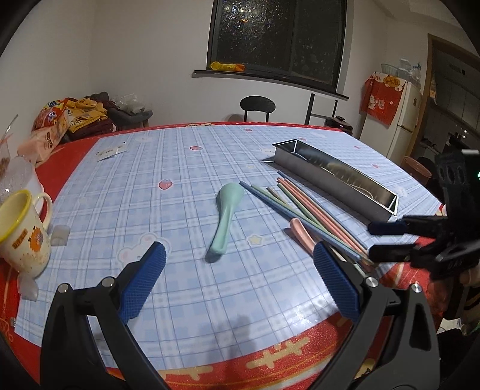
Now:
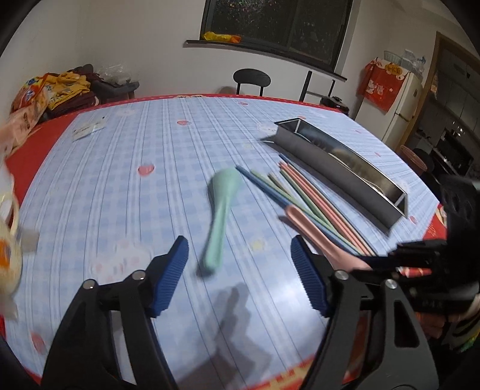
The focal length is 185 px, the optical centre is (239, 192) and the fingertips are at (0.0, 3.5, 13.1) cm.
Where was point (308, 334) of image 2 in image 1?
[299, 312]
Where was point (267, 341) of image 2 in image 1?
[262, 315]
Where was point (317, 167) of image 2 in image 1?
[312, 180]
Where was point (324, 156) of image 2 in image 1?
[318, 170]
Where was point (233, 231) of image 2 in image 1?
[236, 229]
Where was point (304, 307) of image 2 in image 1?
[295, 288]
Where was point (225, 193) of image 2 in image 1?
[230, 202]
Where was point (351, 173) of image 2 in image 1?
[342, 182]
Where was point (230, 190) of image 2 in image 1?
[233, 199]
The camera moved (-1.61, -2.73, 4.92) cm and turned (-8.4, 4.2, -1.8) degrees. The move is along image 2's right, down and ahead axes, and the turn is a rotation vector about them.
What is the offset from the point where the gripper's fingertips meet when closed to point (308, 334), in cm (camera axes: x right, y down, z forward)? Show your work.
Same point in image 1: (299, 312)
Lens distortion: too large to triangulate
Depth by eye ≈ 11.8 cm
Right of the camera ≈ 6.1 cm
Down from the camera ≈ 12.5 cm
Offset = (right, down, depth) − fingertips = (6.1, 12.5, 11.8) − (0.0, 3.5, 13.1) = (6.1, 9.0, -1.3) cm
If I closed now, would that point be between the fingertips? no
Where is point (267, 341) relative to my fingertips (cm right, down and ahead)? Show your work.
Same point in image 1: (262, 315)
Lens distortion: too large to triangulate
Depth by eye ≈ 11.3 cm
Right of the camera ≈ 2.3 cm
Down from the camera ≈ 12.1 cm
Offset = (right, down, depth) − fingertips = (2.3, 12.1, 11.3) − (0.0, 3.5, 13.1) = (2.3, 8.6, -1.8) cm
If I closed now, would that point be between the fingertips? no
